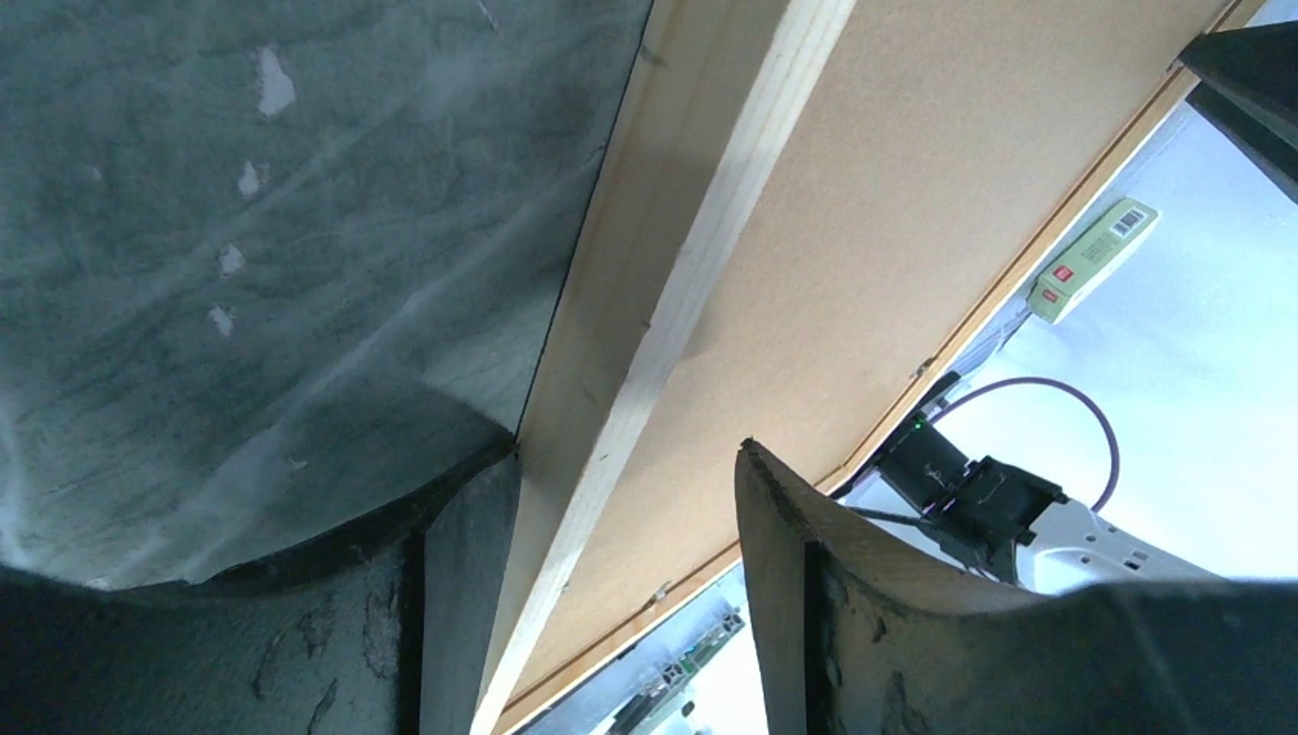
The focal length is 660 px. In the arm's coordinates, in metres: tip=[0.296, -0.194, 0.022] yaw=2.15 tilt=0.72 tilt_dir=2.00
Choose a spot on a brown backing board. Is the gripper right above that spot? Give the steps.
Brown backing board: pixel (971, 103)
Going straight down, the gripper lands at: (579, 405)
Error right in the image ≈ 0.117 m
Error up in the image ≈ 0.035 m
Image right, in the arm's axes = (cos(yaw), sin(yaw)) = (cos(2.15), sin(2.15)) = (-0.547, 0.837)
Image up, in the arm's axes = (-sin(yaw), cos(yaw)) = (-0.837, -0.547)
Move = error right * image right + error up * image up = 0.117 * (-0.547, 0.837) + 0.035 * (-0.837, -0.547) = (-0.093, 0.079) m
New position = tip + move = (0.296, -0.194) + (-0.093, 0.079) = (0.203, -0.115) m
Distance to move = sqrt((-0.093)^2 + 0.079^2) = 0.122 m
Lined up (within 0.02 m)? 0.122 >= 0.02, so no
